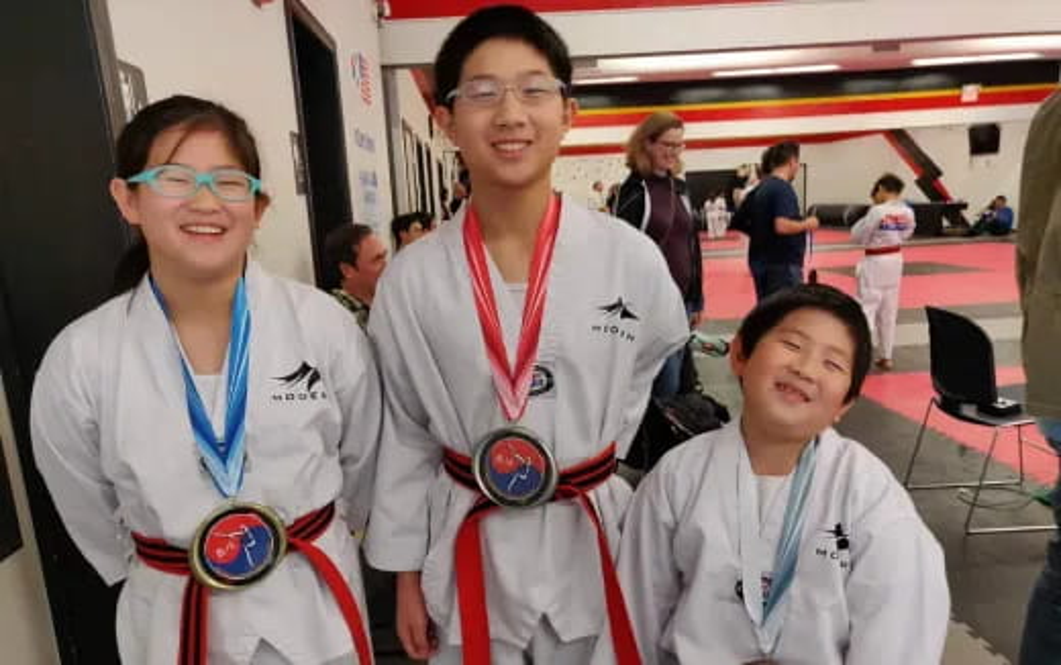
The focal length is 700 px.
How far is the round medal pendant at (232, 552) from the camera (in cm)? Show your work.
Opposite edges: (188, 548), (287, 548)
Real size: about 16.5 cm
Size in the image = 287 - 188 = 99 px
Distance = focal length * real size / size in the image = 700 * 16.5 / 99 = 116.7 cm
